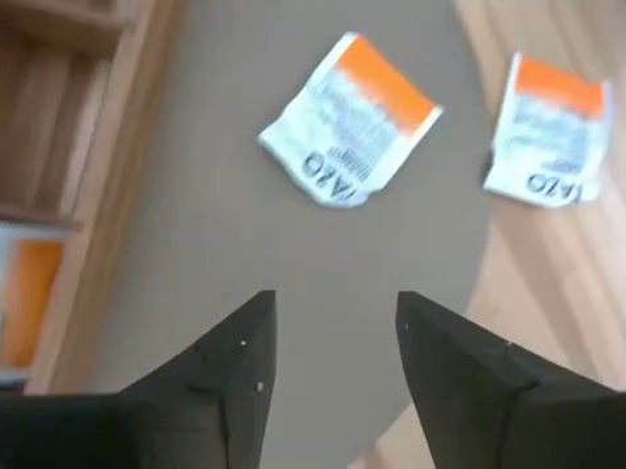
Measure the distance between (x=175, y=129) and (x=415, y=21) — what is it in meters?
0.142

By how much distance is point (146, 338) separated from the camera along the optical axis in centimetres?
19.8

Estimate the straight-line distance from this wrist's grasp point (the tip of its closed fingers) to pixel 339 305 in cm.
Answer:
11.0

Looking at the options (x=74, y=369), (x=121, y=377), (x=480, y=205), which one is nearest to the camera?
(x=74, y=369)

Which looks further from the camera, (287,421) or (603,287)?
(603,287)

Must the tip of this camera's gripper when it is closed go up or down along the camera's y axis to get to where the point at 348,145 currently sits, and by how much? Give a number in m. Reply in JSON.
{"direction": "up", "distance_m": 0.064}

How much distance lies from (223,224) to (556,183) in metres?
0.188

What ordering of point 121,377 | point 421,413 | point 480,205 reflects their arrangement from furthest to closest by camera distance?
point 480,205 > point 121,377 > point 421,413

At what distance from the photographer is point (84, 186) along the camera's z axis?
0.151 meters

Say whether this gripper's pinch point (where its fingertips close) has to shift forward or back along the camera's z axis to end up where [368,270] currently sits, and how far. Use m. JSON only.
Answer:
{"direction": "forward", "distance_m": 0.112}

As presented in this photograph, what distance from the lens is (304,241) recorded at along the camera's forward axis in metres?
0.215

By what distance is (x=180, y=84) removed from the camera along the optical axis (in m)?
0.205

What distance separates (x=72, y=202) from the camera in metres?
0.187

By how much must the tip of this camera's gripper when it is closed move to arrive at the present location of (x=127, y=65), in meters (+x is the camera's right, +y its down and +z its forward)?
(-0.077, -0.082, 0.046)

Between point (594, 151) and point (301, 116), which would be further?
point (594, 151)

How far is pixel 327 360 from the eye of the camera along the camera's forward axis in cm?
21.5

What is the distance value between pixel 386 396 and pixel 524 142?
0.161 meters

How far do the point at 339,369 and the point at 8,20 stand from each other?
21.4cm

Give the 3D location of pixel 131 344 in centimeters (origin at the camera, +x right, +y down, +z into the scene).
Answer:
(-8.6, 5.2, 19.7)

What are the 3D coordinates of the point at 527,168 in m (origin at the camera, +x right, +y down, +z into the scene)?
(0.121, -0.037, 0.241)

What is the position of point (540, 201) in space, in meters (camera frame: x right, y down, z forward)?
(0.128, -0.019, 0.241)

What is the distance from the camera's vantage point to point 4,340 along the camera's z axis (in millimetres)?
152

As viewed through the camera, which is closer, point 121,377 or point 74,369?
point 74,369

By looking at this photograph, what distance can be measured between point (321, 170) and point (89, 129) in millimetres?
110

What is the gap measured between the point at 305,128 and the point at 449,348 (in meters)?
0.153

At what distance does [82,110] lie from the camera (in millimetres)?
190

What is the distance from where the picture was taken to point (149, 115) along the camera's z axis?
0.190m
